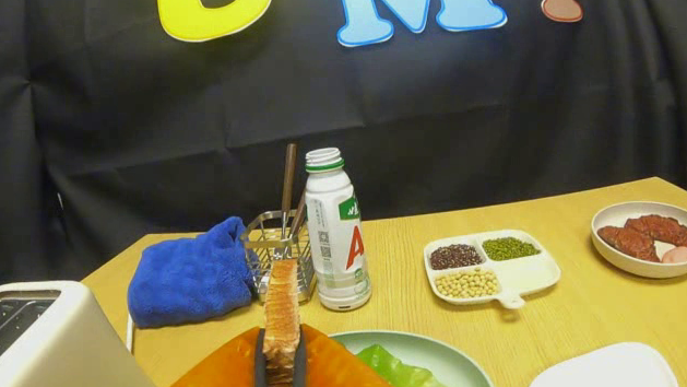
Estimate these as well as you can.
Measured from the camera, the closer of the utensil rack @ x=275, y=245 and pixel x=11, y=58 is the utensil rack @ x=275, y=245.
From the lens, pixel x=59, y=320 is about 13.4 cm away.
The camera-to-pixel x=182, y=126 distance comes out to 72.0 cm.
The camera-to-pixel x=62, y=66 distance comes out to 67.0 cm.
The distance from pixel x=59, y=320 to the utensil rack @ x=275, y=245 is 29.7 cm.
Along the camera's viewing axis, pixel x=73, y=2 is 61.3 cm out.
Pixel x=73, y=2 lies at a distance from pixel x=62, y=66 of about 21.3 cm.
